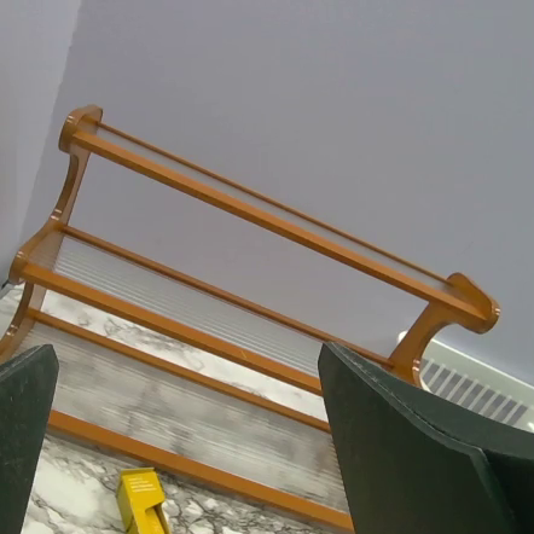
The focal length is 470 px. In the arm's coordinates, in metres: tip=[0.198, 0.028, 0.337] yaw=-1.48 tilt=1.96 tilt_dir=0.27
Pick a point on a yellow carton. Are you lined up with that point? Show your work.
Yellow carton: pixel (139, 492)
Where the gripper would land, going straight down: below the picture
Error right in the picture ≈ 0.059 m
Error up in the picture ≈ 0.199 m
Picture right, in the arm's axes = (cos(yaw), sin(yaw)) = (cos(-1.48), sin(-1.48)) = (0.091, -0.996)
Picture up, in the arm's axes = (-sin(yaw), cos(yaw)) = (0.996, 0.091)
Move = error right × picture right + error up × picture up = 0.059 × (0.091, -0.996) + 0.199 × (0.996, 0.091) = (0.204, -0.041) m
Target = tip + move = (0.198, 0.028) + (0.204, -0.041) = (0.402, -0.013) m
Length of the move = √(0.204² + (-0.041)²) = 0.208 m
Lined up (within 0.02 m)? 0.208 ≥ 0.02, so no
